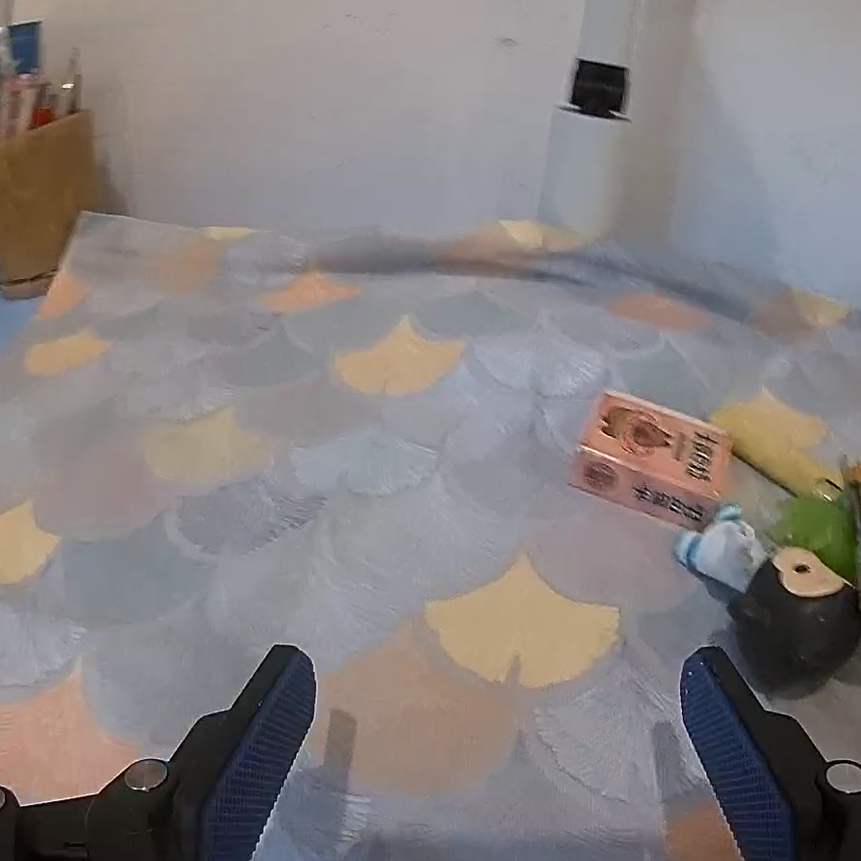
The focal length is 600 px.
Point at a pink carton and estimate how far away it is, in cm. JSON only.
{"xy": [646, 459], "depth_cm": 20.6}
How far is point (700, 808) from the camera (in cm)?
13.3
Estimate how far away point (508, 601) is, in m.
0.178
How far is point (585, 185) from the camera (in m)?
0.294
